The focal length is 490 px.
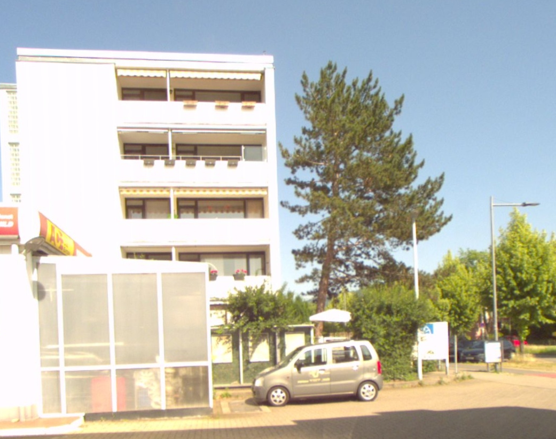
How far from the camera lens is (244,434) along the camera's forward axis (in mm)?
8376

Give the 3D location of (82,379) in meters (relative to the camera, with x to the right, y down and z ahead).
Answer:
(-4.17, 3.31, 9.72)

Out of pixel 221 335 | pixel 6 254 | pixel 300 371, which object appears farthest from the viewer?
pixel 221 335

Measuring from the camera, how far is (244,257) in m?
24.6

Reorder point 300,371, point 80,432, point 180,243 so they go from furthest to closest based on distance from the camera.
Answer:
point 180,243, point 300,371, point 80,432

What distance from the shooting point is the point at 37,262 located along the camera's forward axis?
1017cm

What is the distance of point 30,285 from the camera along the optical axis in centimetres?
998

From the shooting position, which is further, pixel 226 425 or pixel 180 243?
pixel 180 243

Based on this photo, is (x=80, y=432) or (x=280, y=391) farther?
(x=280, y=391)

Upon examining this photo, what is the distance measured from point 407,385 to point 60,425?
10.3 metres

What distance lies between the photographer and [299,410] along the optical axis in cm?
1186

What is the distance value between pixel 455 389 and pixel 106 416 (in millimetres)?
10552

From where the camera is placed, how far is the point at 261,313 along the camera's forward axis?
1487cm

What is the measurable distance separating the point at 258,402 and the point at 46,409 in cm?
506

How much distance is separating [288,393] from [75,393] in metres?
5.16

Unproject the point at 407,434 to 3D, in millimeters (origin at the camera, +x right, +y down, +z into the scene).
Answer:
(2311, 3744, 8049)

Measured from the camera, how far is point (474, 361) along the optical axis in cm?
2794

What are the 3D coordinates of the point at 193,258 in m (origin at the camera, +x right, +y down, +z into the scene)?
(-4.37, 2.01, 25.20)

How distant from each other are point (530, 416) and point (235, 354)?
841cm

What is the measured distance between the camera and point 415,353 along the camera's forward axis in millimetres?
16183

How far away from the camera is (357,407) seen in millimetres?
11872

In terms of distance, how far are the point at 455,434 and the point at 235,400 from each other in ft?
24.7

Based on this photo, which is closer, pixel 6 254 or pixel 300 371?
pixel 6 254
